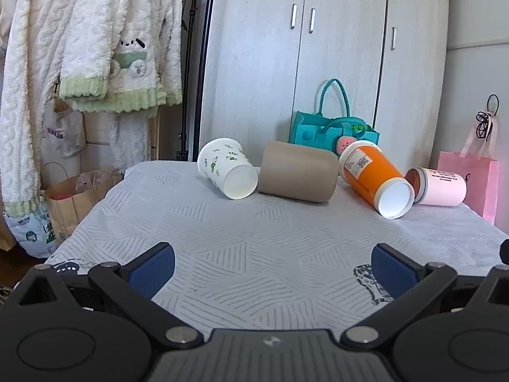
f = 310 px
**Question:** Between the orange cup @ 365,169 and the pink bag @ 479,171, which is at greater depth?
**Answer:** pink bag

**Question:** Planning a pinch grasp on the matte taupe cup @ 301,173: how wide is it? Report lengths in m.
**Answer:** 0.102

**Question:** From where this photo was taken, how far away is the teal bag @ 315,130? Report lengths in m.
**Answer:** 0.946

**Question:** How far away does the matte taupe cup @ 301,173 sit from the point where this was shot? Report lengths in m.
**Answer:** 0.403

